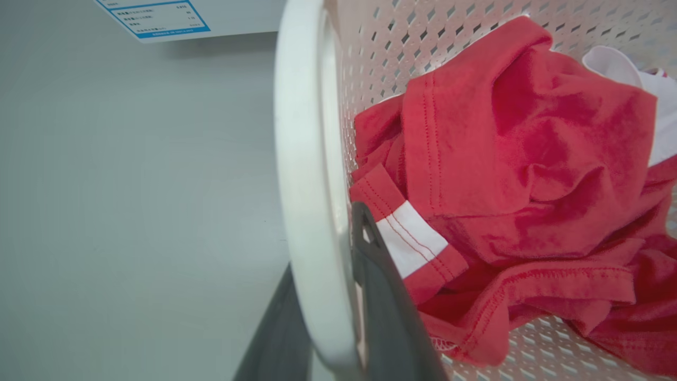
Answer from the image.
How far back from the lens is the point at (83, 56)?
About 32.8 centimeters

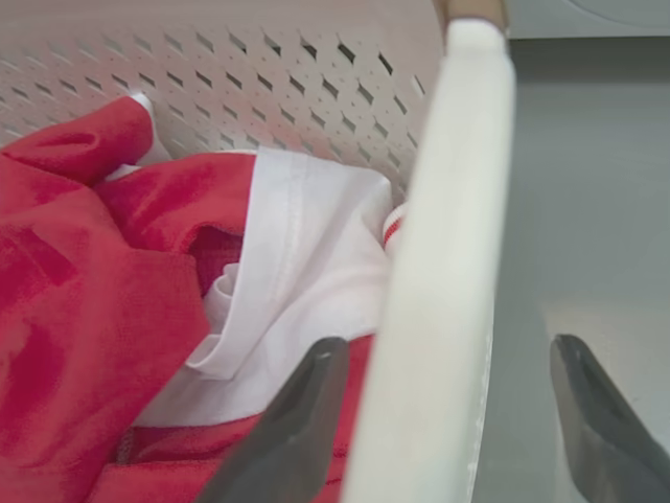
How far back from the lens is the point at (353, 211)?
About 19.5 centimeters

